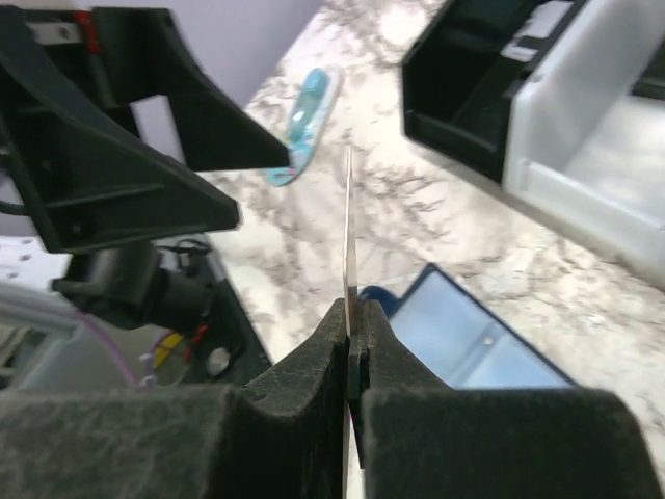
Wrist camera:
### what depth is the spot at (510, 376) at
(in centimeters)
27 centimeters

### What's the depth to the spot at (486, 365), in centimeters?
29 centimeters

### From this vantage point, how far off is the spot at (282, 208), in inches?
21 inches

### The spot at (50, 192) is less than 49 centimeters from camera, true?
yes

